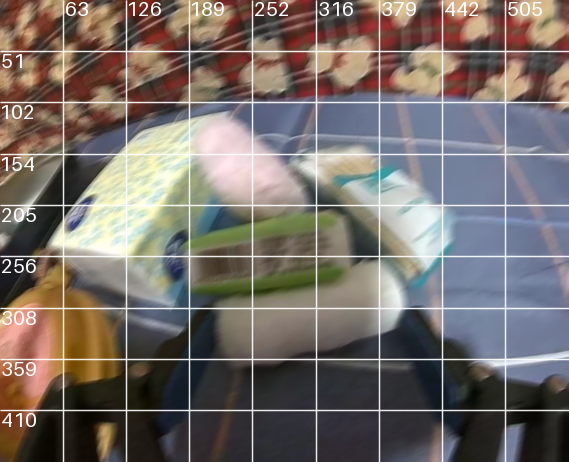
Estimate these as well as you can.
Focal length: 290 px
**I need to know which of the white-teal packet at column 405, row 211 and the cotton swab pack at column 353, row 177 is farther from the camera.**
the cotton swab pack

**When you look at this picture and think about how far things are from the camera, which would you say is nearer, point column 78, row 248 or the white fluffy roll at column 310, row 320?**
the white fluffy roll at column 310, row 320

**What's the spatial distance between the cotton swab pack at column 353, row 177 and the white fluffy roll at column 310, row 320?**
7.3 centimeters

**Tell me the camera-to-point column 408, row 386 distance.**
10.3 centimeters

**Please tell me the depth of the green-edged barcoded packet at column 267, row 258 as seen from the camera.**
11.0 centimeters

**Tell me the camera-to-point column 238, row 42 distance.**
27.5 centimeters

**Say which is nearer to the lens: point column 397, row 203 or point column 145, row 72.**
point column 397, row 203

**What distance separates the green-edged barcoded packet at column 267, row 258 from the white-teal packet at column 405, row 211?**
5.9 centimeters

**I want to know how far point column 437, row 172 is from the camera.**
19.1 centimeters

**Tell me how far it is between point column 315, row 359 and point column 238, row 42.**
31.7 centimeters

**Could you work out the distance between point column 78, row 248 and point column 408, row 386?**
17.8 centimeters

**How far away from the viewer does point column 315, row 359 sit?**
12.1 centimeters

